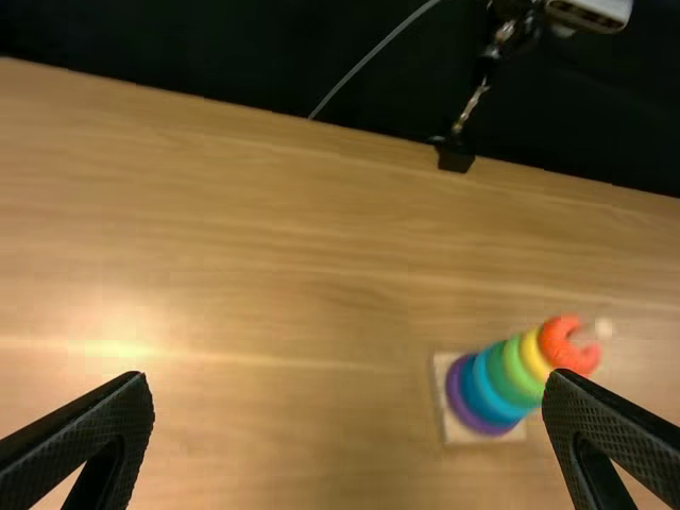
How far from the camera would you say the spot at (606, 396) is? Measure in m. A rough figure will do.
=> Approx. 0.07 m
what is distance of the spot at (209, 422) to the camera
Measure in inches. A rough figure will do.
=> Approx. 14 in
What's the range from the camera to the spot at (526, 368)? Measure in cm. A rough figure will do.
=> Approx. 31 cm
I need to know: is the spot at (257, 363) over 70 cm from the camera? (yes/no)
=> No
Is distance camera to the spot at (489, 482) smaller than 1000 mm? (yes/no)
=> Yes
